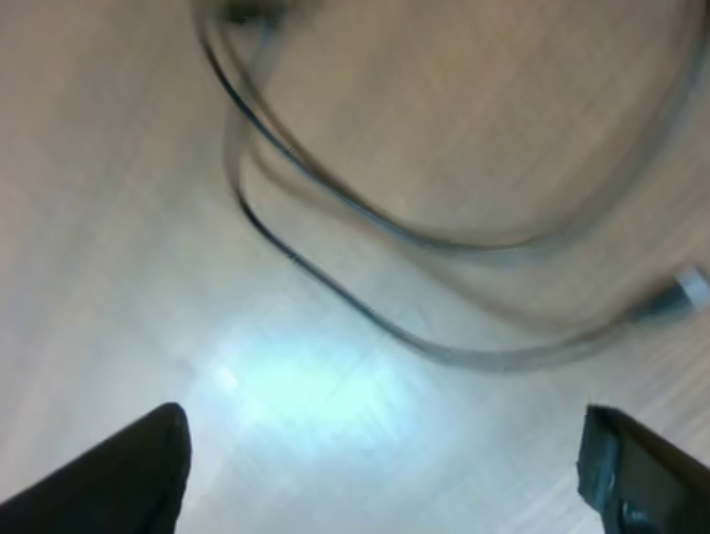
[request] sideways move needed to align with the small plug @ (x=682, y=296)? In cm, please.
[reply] Approximately 10.3 cm to the right.
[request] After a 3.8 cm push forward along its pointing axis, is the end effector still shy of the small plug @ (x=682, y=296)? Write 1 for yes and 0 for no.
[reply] 1
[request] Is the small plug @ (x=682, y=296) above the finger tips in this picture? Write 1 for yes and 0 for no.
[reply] 1.
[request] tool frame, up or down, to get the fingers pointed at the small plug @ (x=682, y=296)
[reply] Move the gripper down.
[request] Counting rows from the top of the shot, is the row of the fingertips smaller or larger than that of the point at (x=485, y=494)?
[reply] The row number is smaller for the fingertips.
